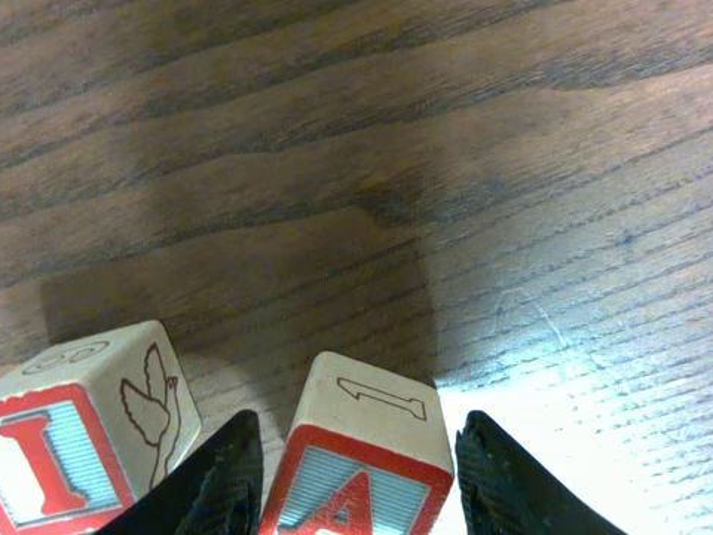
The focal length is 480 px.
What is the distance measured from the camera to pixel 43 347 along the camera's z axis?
0.114 metres

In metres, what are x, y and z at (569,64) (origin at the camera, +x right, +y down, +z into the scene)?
(0.041, -0.039, 0.093)

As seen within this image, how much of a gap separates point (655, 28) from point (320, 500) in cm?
10.7

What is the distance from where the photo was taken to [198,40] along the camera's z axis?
0.096 metres

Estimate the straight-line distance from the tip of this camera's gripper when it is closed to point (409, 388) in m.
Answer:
0.019

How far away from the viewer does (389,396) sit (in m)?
0.101

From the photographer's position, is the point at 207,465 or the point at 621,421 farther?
the point at 621,421

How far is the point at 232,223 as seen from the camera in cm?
10.4

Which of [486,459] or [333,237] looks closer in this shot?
[486,459]

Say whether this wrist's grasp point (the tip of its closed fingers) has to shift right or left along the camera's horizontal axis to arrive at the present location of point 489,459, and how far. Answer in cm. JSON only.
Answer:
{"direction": "right", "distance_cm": 2.2}

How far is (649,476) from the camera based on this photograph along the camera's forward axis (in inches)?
4.46

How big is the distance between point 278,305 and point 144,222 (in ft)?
0.113

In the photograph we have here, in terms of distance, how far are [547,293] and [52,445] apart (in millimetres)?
101

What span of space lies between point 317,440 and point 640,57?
94mm

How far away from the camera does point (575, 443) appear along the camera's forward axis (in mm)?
112

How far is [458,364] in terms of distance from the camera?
0.358 ft

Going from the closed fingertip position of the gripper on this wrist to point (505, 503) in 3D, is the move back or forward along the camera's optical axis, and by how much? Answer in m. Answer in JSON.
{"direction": "back", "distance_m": 0.027}

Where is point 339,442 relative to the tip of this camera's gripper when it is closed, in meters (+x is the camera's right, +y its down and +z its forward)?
(-0.002, -0.003, -0.010)

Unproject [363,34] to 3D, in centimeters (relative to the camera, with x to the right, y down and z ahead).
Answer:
(0.1, -4.5, 9.4)

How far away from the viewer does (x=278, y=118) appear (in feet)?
0.323

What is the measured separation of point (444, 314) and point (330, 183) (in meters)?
0.038

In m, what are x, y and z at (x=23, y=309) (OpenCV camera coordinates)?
(-0.078, 0.010, 0.112)

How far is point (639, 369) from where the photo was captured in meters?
0.107

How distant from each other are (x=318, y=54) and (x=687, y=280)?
90 millimetres
